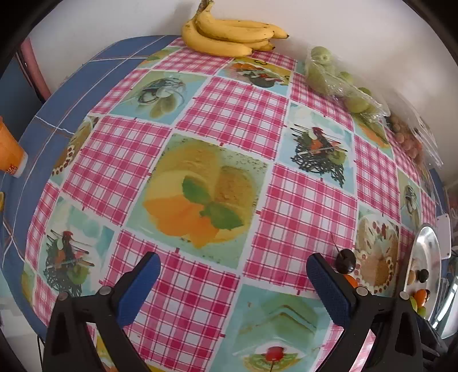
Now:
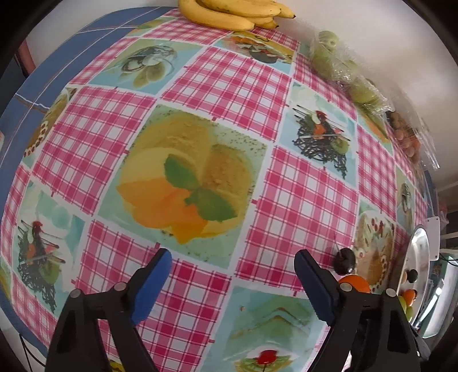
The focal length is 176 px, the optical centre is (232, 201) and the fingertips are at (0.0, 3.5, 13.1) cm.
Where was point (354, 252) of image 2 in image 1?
[355, 253]
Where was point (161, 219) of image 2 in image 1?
[180, 228]
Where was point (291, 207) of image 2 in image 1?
[291, 215]
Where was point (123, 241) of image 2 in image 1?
[148, 247]
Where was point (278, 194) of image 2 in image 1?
[279, 205]
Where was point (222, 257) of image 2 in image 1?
[232, 259]
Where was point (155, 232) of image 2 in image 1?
[175, 239]
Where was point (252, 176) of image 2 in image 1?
[256, 191]
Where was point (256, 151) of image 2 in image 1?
[258, 170]
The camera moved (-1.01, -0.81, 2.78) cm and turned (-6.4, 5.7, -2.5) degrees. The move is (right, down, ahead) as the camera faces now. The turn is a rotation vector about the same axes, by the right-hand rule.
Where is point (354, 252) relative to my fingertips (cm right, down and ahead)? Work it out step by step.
Same point in image 1: (355, 253)
Lens distortion: large, but it mostly cancels out here
Corrected for the turn = (355, 253) rotated by (6.4, -5.7, 2.5) degrees = (326, 234)
Shift in x = 326 - 354 = -28 px
Pixels from centre = 326 - 232 = 94 px
Depth = (focal length × move right - pixels from centre × move ahead) / shift = (176 × (-1.01) - 94 × 2.78) / (-28) = (-177.76 - 261.32) / (-28) = -439.08 / (-28) = 15.7 cm
Right of the camera ≈ 13.7 cm
Down from the camera ≈ 5.7 cm
From the fingertips = (right, down, depth) - fingertips = (13.7, 5.7, 15.7) - (0.0, 3.5, 13.1) = (13.7, 2.2, 2.6) cm
If I closed now, would that point be between the fingertips? no
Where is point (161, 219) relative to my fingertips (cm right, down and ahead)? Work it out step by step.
Same point in image 1: (180, 228)
Lens distortion: small
Corrected for the turn = (180, 228) rotated by (6.4, -5.7, 2.5) degrees = (160, 206)
Shift in y = 206 - 219 = -13 px
Pixels from centre = 206 - 201 = 5 px
Depth = (focal length × move down - pixels from centre × move ahead) / shift = (176 × (-0.81) - 5 × 2.78) / (-13) = (-142.56 - 13.9) / (-13) = -156.46 / (-13) = 12.0 cm
Right of the camera ≈ -5.2 cm
Down from the camera ≈ 1.3 cm
From the fingertips = (right, down, depth) - fingertips = (-5.2, 1.3, 12.0) - (0.0, 3.5, 13.1) = (-5.2, -2.2, -1.1) cm
If I closed now, would that point be between the fingertips? no
